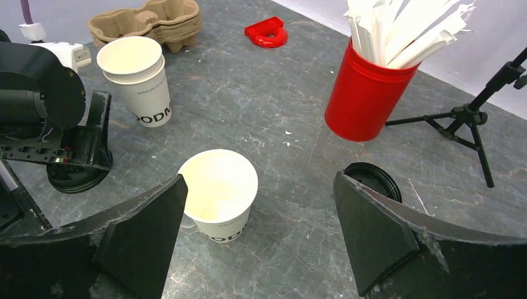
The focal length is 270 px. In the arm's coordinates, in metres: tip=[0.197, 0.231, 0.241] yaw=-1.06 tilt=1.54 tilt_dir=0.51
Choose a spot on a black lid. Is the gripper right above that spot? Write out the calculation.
Black lid: pixel (363, 171)
Where the gripper would land: (254, 277)
Gap right in the image ≈ 0.161 m
Gap up in the image ≈ 0.145 m
Image right, in the arm's axes = (cos(yaw), sin(yaw)) = (cos(-1.06), sin(-1.06)) = (0.489, -0.872)
Image up, in the arm's axes = (-sin(yaw), cos(yaw)) = (0.872, 0.489)
Move = gap right × image right + gap up × image up = 0.161 × (0.489, -0.872) + 0.145 × (0.872, 0.489) = (0.205, -0.069) m
Target = tip + move = (0.197, 0.231) + (0.205, -0.069) = (0.402, 0.162) m
Distance to move = √(0.205² + (-0.069)²) = 0.216 m
Lined up (within 0.02 m)? 0.216 ≥ 0.02, so no
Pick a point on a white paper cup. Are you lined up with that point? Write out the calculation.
White paper cup: pixel (218, 172)
Where the gripper would land: (254, 277)
Gap right in the image ≈ -0.046 m
Gap up in the image ≈ 0.096 m
Image right, in the arm's axes = (cos(yaw), sin(yaw)) = (cos(-1.06), sin(-1.06)) = (0.489, -0.872)
Image up, in the arm's axes = (-sin(yaw), cos(yaw)) = (0.872, 0.489)
Move = gap right × image right + gap up × image up = -0.046 × (0.489, -0.872) + 0.096 × (0.872, 0.489) = (0.061, 0.087) m
Target = tip + move = (0.197, 0.231) + (0.061, 0.087) = (0.258, 0.318) m
Distance to move = √(0.061² + 0.087²) = 0.106 m
Lined up (within 0.02 m)? 0.106 ≥ 0.02, so no
